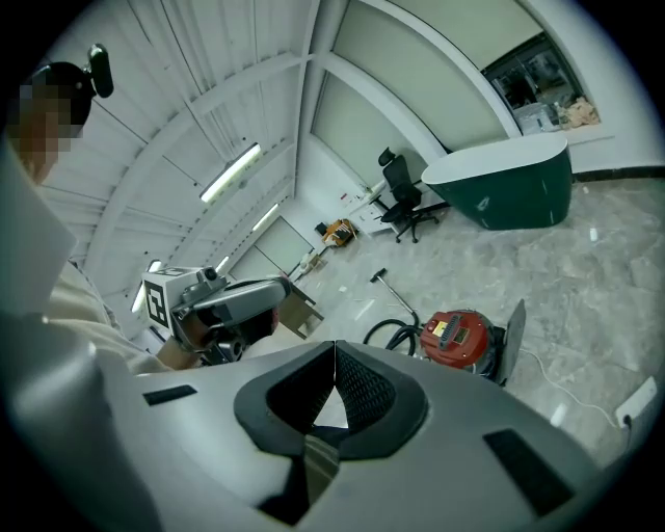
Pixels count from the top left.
[request] With point (416, 217) as zero, what's the depth of point (370, 193)?
[reply] 0.33 meters
[request] Distance from camera to point (266, 148): does it exceed 6 meters? (yes/no)
[reply] No
[request] Is point (411, 248) or point (390, 287) the nearer one?
[reply] Point (390, 287)
[request] How far does point (306, 225) lie from the point of view of this shot?
[reply] 5.68 meters
[request] Is the gap between the camera and point (192, 253) smaller than 2 meters? (yes/no)
[reply] No
[request] how far apart point (416, 217) and point (370, 193)
[reply] 0.83 meters
